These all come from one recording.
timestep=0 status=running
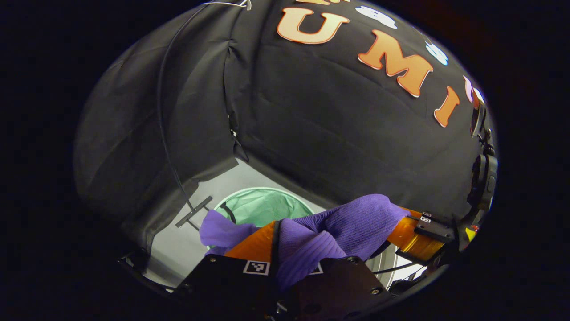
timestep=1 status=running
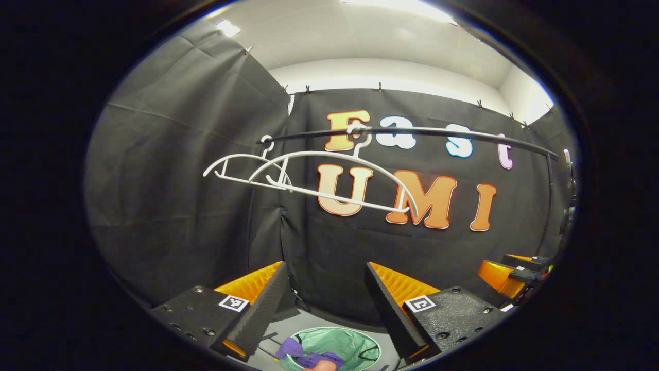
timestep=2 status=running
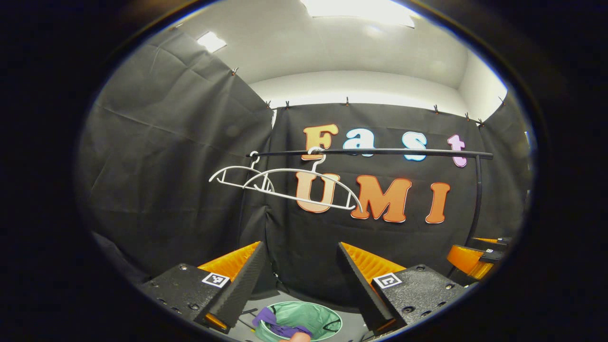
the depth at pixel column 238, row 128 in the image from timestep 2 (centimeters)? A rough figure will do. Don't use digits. Ninety-six centimetres.
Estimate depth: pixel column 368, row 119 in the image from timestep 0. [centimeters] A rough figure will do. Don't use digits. Sixty centimetres.
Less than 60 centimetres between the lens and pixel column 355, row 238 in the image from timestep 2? Nope.
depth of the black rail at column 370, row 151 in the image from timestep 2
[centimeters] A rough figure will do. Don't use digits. Forty centimetres.
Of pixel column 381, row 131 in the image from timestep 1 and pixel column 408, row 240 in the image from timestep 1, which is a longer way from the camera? Pixel column 408, row 240 in the image from timestep 1.
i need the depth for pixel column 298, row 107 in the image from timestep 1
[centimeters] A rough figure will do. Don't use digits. One hundred nine centimetres.
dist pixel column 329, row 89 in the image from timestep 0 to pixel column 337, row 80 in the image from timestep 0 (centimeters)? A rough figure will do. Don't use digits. Seven centimetres.
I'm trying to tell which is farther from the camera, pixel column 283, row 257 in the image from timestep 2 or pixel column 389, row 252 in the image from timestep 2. Pixel column 283, row 257 in the image from timestep 2.
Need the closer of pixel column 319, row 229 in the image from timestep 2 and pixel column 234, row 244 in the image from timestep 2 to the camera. Pixel column 234, row 244 in the image from timestep 2.
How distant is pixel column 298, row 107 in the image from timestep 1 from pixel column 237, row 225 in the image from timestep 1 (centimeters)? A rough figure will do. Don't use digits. One hundred one centimetres.
